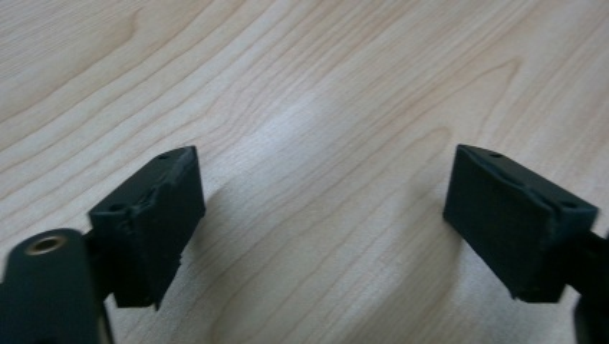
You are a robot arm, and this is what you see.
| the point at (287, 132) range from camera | 11 cm |
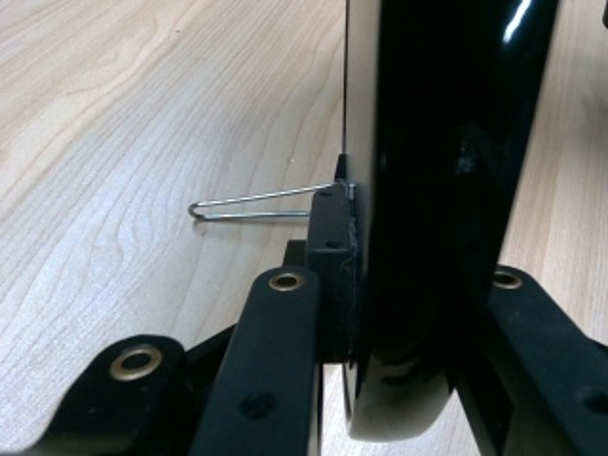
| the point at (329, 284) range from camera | 9 cm |
